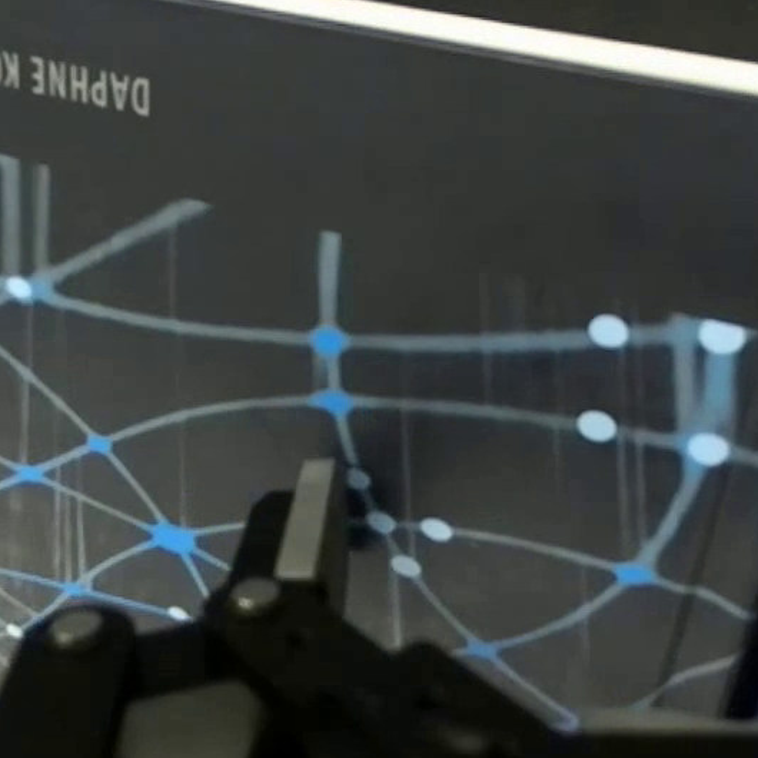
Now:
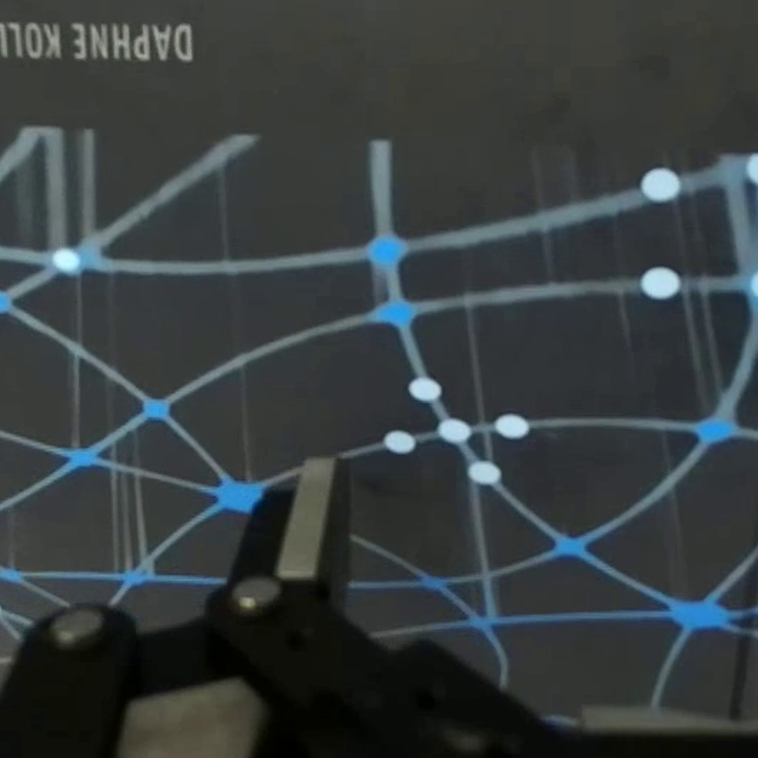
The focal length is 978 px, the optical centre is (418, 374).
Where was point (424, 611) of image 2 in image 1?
hidden
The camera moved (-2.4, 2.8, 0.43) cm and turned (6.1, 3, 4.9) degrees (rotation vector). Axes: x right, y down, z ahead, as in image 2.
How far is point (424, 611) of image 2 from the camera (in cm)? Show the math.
In image 1: hidden, so can't triangulate
Depth by eye ≈ 16.6 cm
